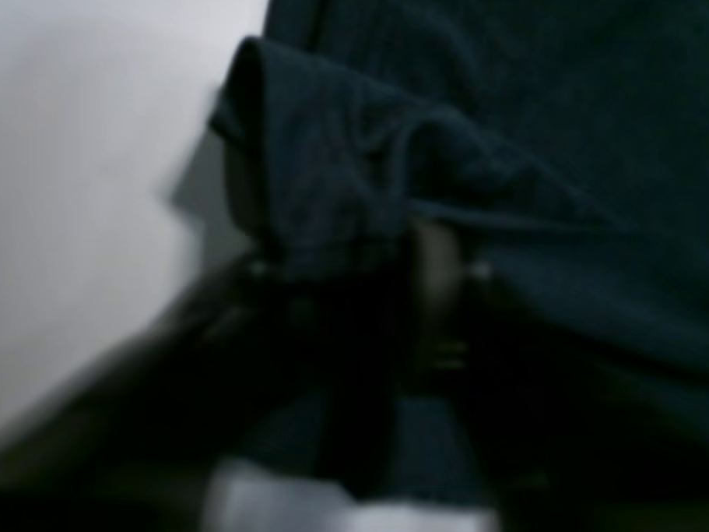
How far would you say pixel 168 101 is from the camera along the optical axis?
10.2 cm

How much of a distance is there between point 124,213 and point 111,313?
24 mm

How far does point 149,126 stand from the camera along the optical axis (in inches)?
3.97

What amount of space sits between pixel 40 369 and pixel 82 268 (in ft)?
0.086

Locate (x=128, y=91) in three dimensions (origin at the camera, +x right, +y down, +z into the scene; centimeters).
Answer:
(-5.3, -4.1, 9.9)

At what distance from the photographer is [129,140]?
10.0 cm

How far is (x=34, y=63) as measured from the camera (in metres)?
0.094

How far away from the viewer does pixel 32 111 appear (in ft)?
0.309

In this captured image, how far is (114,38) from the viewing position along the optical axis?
9.8 cm

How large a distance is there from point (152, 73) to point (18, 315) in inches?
2.53

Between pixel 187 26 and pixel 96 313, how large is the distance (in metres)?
0.073

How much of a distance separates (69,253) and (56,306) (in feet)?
0.042

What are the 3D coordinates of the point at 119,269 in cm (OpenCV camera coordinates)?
(-5.6, 0.1, 10.1)

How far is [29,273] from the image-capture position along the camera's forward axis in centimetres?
9.6

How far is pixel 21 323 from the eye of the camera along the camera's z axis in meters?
0.097

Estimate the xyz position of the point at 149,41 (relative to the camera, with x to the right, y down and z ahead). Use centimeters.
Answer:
(-4.9, -5.3, 10.0)

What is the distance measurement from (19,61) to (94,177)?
0.094ft

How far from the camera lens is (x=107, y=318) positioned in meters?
0.102
